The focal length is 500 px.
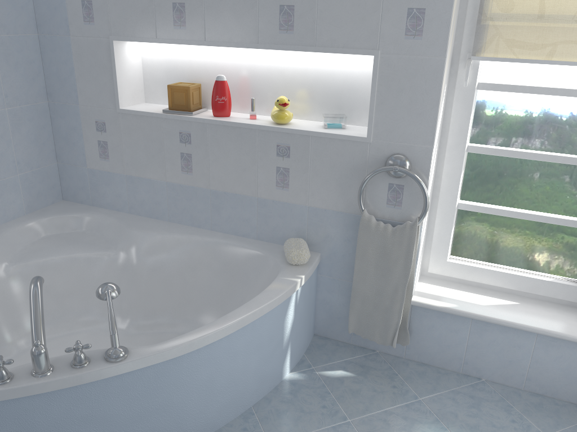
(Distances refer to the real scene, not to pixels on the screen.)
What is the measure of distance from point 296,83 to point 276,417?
143 cm

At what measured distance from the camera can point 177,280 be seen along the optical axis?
243cm

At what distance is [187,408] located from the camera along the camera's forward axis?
175 cm

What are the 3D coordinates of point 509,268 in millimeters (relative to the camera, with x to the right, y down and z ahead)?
(966, 228, 2187)

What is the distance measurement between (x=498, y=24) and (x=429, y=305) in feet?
3.76

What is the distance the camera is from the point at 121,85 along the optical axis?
244 cm

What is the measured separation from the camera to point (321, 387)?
2.11 meters

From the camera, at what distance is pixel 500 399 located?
208cm

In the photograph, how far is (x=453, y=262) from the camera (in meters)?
2.26

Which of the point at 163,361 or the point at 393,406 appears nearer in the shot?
the point at 163,361

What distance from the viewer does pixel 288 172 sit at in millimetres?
2221

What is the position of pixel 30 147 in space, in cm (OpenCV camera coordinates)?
(-133, -36, 257)

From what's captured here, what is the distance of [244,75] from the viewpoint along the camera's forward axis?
235 cm

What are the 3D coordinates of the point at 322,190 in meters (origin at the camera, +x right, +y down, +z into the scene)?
(0.15, -0.11, 2.19)

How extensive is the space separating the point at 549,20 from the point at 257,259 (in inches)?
59.1

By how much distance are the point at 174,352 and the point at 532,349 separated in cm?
145

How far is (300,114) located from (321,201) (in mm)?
430

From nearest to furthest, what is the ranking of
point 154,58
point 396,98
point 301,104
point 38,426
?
point 38,426, point 396,98, point 301,104, point 154,58

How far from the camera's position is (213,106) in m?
2.31

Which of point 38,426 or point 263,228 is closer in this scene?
point 38,426

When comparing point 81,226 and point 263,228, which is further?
point 81,226

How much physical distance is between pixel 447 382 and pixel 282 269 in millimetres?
866

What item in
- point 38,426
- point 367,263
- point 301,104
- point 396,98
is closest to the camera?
point 38,426
